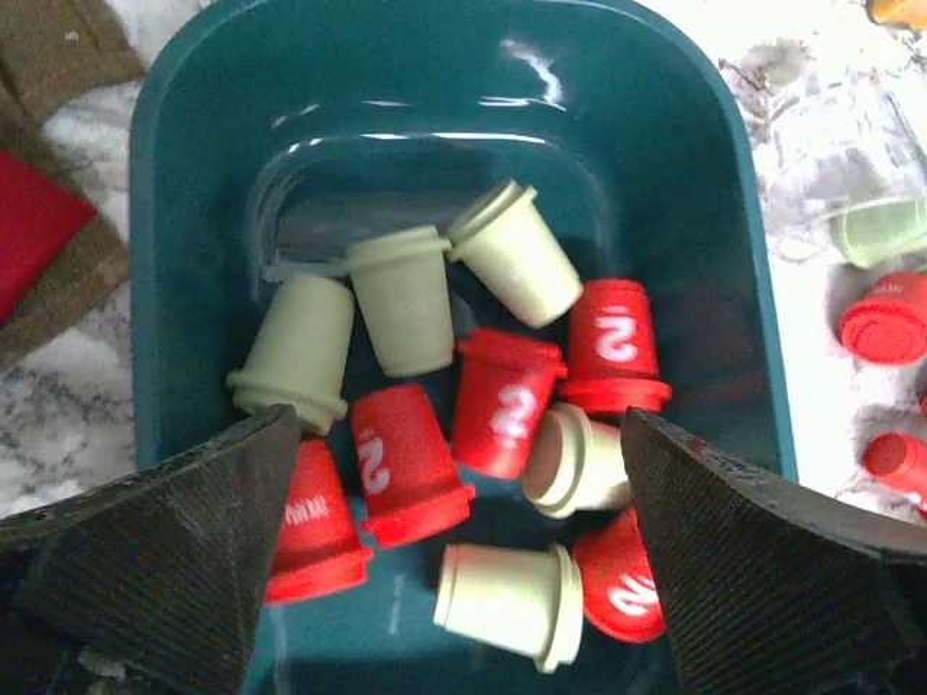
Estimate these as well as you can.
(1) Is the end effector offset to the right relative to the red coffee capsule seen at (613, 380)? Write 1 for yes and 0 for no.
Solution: 0
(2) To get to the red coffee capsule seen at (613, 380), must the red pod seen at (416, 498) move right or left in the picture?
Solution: Right
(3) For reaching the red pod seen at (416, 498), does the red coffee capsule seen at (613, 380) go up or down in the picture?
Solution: Down
